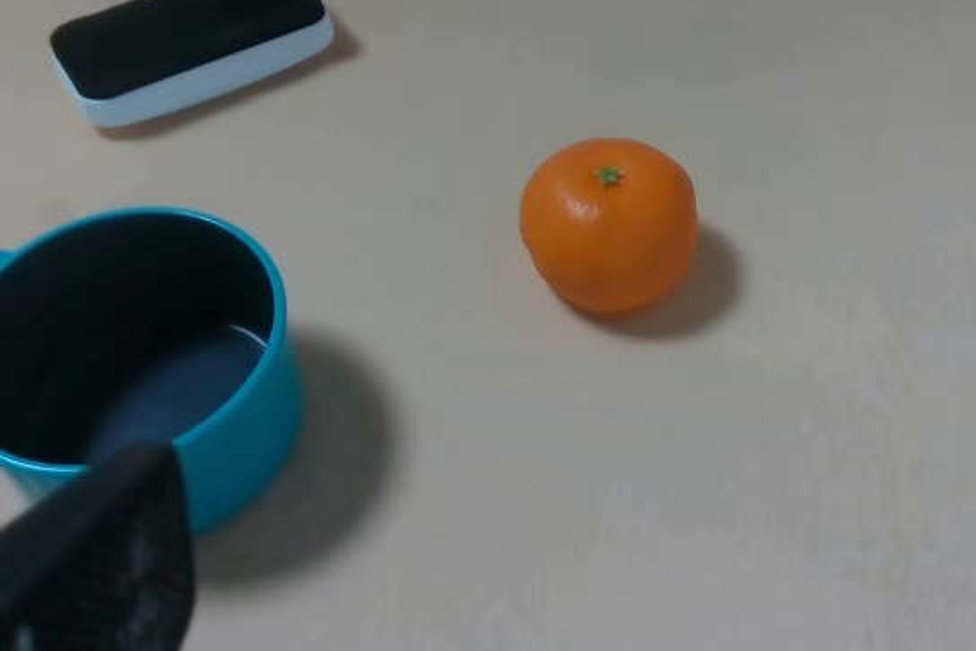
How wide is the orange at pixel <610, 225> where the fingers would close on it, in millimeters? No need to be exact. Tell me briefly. Just about 74 mm.
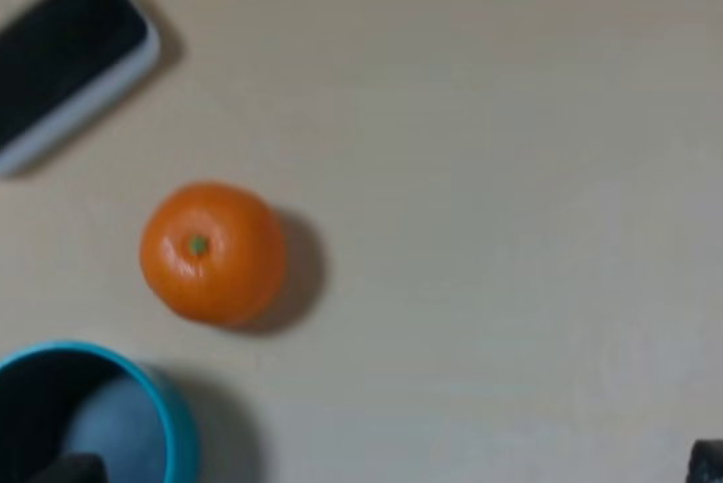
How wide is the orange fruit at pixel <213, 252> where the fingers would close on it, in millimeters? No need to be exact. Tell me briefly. Just about 75 mm.
